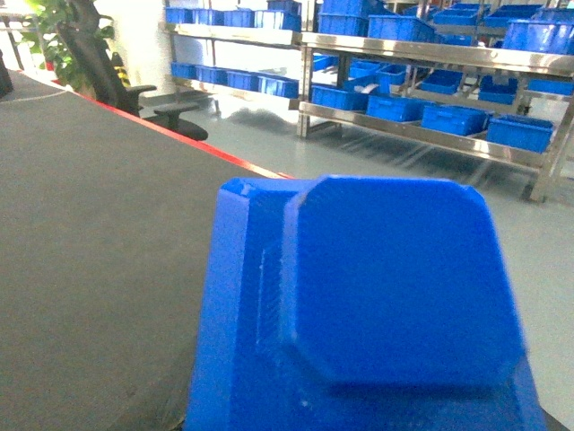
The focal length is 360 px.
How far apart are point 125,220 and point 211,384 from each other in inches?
21.16

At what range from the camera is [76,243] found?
0.484 metres

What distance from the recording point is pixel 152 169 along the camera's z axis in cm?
72.6

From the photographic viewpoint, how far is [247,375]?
0.061 meters

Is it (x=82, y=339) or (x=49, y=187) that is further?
(x=49, y=187)

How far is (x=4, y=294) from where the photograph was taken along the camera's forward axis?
1.288ft

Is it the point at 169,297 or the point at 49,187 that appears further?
the point at 49,187

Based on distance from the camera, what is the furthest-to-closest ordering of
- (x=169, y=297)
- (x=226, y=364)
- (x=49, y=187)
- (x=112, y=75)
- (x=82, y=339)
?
(x=112, y=75), (x=49, y=187), (x=169, y=297), (x=82, y=339), (x=226, y=364)

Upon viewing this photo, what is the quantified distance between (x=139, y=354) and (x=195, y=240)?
19.9 centimetres

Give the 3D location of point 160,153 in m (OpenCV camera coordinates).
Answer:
(-0.298, -0.159, 0.803)

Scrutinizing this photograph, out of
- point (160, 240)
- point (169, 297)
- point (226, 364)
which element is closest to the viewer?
point (226, 364)

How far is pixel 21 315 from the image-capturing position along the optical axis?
1.203 ft

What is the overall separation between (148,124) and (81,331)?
2.473 ft

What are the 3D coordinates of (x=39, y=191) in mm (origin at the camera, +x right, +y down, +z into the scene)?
(-442, -57, 622)

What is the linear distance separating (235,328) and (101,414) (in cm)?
29.0

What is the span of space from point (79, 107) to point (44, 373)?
40.19 inches

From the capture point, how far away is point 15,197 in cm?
59.7

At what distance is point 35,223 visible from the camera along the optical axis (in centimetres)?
52.8

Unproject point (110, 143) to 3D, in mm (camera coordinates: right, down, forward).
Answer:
(-434, -192, 850)

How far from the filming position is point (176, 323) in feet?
1.203

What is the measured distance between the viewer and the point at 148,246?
1.596ft

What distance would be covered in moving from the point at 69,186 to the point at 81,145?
229mm

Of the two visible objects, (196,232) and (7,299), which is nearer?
(7,299)
